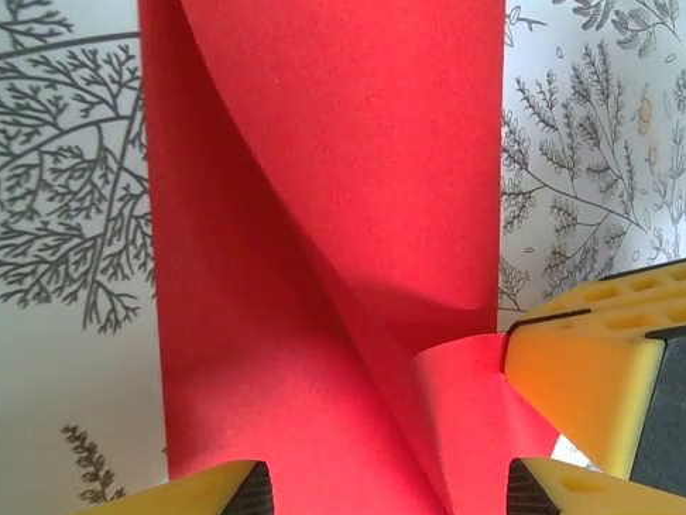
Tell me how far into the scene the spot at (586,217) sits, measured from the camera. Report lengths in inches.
7.4 inches.
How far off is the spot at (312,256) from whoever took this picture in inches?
4.5 inches.
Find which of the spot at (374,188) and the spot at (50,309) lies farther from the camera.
The spot at (374,188).
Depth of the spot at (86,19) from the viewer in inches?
3.3 inches.
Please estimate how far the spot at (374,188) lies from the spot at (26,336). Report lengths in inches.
2.8 inches.
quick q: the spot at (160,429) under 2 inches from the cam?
Nope.
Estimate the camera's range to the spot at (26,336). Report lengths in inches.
3.2 inches.
